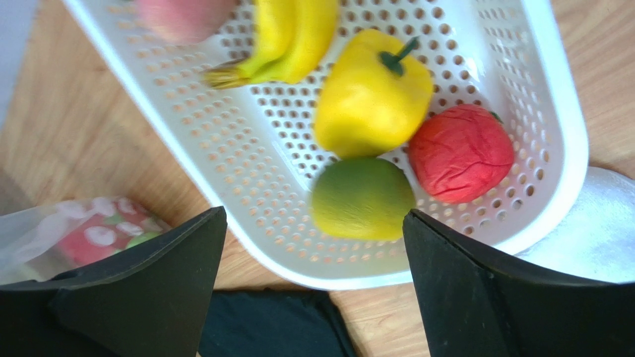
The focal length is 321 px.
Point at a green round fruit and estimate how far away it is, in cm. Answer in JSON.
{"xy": [363, 197], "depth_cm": 21.3}
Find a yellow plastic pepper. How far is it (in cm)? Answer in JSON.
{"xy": [372, 97], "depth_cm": 19.3}
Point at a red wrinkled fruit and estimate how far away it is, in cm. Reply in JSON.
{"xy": [460, 152], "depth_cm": 19.7}
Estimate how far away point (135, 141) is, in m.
0.39
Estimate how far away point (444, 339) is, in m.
0.10
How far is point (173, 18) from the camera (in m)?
0.21
